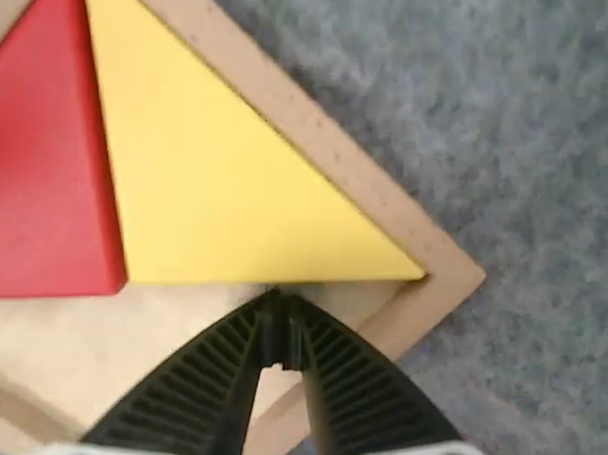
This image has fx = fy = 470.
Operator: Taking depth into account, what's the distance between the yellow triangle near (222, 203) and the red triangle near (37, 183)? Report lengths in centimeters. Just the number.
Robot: 3.9
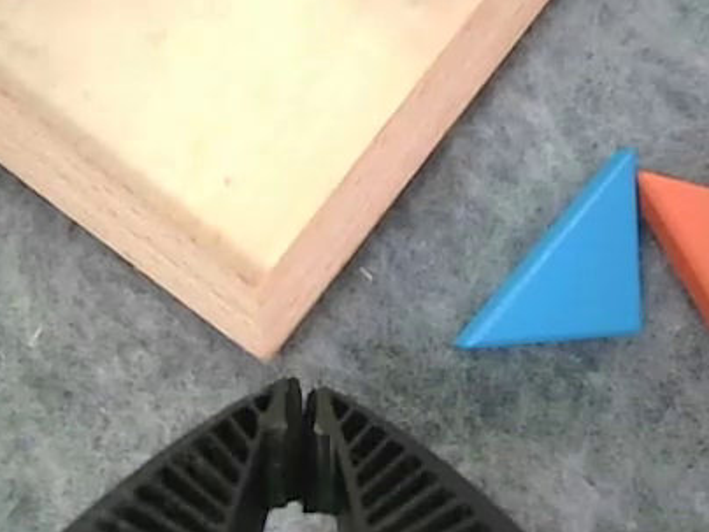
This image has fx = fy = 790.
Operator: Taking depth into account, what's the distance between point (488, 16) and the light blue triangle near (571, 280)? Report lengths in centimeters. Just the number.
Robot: 5.2
